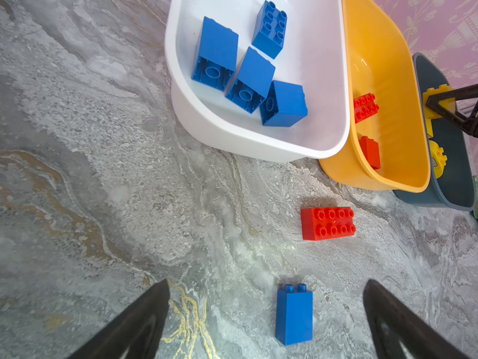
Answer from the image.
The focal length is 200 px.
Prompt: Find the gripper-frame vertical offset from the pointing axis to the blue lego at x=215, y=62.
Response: 9.1 cm up.

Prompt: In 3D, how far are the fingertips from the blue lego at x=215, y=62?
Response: 16.2 cm.

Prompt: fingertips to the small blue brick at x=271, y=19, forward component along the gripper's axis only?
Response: 21.3 cm.

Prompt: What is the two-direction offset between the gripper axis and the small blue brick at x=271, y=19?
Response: 1.0 cm to the right, 13.3 cm up.

